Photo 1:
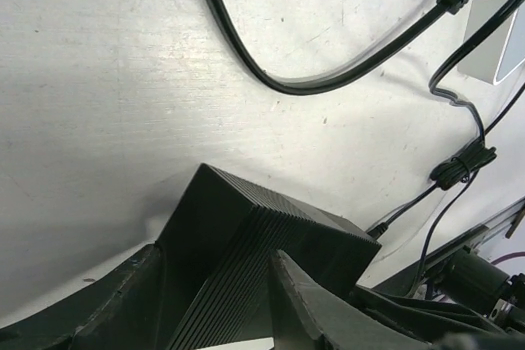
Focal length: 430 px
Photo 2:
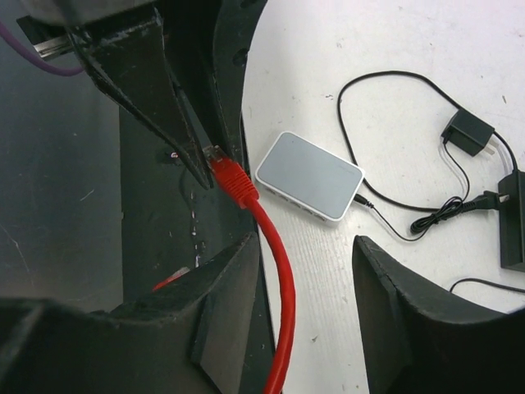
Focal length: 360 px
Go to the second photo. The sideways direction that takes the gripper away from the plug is left.
